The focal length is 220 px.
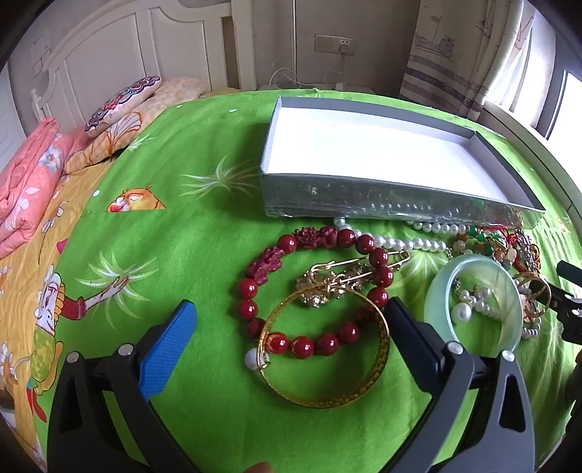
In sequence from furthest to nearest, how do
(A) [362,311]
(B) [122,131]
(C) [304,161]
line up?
1. (B) [122,131]
2. (C) [304,161]
3. (A) [362,311]

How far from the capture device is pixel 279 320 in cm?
11.2

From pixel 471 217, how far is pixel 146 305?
0.775 feet

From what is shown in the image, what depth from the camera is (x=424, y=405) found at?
0.255 feet

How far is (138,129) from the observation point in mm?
520

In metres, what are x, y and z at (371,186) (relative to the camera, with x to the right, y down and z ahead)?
(0.046, -0.030, 0.118)

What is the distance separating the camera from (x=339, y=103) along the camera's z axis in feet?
0.74

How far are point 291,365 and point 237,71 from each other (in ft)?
3.47

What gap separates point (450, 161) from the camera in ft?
0.66

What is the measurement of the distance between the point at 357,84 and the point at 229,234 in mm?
1063

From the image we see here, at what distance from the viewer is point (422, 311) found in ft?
0.36

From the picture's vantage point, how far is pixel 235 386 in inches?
3.58

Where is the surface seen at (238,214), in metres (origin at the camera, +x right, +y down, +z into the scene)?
(-0.036, -0.018, 0.155)

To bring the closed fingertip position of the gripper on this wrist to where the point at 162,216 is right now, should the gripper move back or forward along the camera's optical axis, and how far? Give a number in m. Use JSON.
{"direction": "forward", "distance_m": 0.024}

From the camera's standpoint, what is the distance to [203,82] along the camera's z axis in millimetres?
773

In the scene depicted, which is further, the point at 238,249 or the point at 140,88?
the point at 140,88

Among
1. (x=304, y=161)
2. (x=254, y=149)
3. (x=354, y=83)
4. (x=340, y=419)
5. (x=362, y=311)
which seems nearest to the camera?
(x=340, y=419)

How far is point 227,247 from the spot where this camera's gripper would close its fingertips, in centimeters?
5.0

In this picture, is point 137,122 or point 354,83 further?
point 354,83

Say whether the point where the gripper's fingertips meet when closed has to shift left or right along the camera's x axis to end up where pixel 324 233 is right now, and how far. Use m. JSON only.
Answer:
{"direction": "right", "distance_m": 0.021}

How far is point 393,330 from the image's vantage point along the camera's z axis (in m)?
0.09

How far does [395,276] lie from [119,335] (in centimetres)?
17.5

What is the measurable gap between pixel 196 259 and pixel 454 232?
0.594ft

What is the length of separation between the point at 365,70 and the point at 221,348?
3.738ft

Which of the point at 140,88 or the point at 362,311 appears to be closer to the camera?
the point at 362,311

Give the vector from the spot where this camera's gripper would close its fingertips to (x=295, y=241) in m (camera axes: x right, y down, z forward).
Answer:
(0.003, -0.033, 0.002)

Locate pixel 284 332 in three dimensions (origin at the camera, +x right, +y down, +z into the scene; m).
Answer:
(-0.003, 0.047, 0.108)
